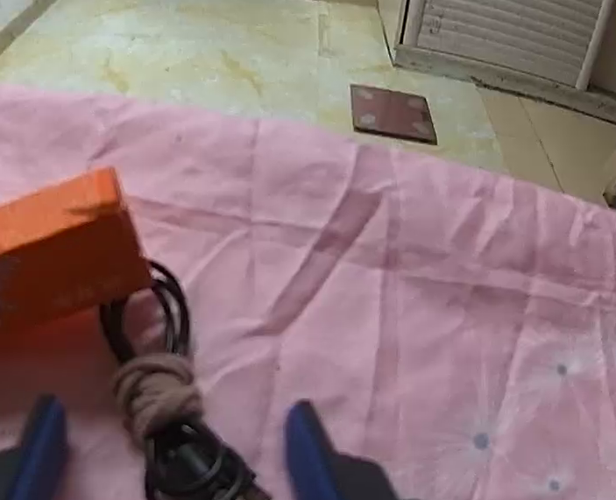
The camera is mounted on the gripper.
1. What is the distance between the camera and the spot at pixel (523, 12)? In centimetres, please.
162.6cm.
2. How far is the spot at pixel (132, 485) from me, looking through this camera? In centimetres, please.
I'd estimate 10.5cm.
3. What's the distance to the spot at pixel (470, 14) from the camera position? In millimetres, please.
1663mm, roughly.
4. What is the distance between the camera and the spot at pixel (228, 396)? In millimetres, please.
Estimated at 124mm.
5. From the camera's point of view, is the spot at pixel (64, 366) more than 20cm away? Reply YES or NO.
NO
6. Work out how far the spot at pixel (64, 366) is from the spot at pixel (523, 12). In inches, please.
Estimated: 75.3in.
